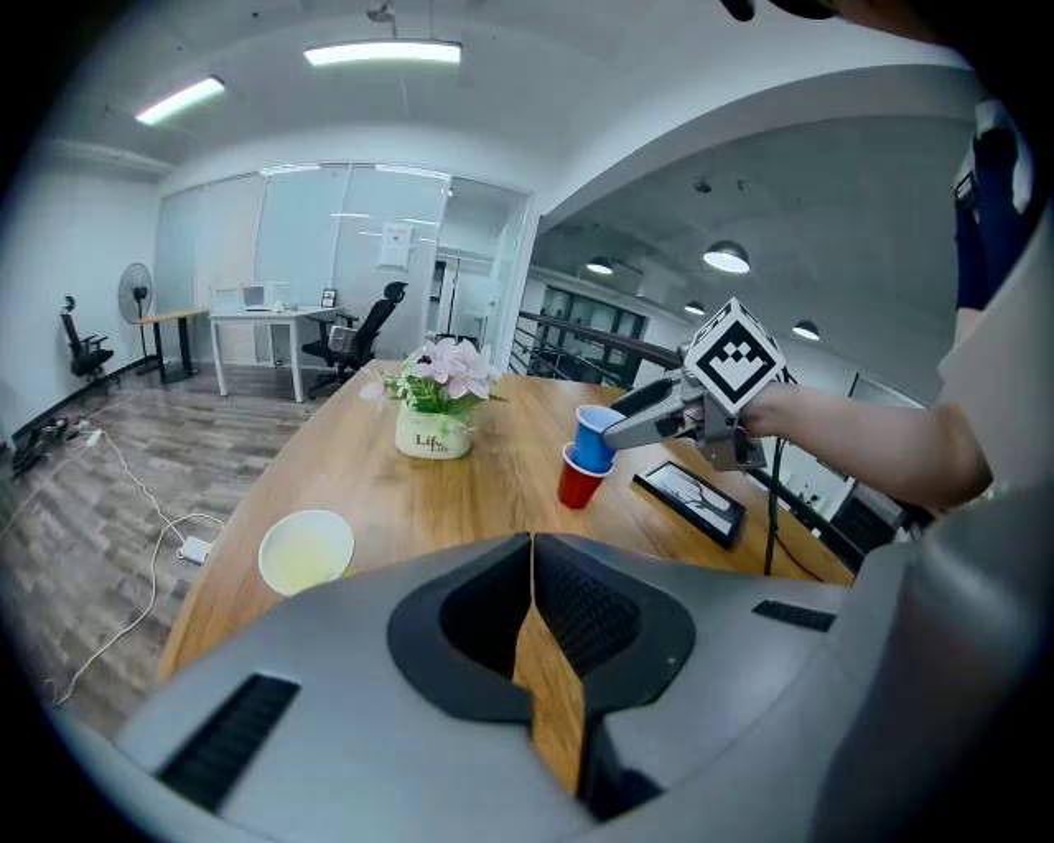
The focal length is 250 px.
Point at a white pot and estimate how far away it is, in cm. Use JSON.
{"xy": [422, 435], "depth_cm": 35.6}
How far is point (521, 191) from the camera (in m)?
2.31
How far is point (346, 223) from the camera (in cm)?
193.9
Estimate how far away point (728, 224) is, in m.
2.48
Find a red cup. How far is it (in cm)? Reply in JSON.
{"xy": [580, 484], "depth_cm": 32.6}
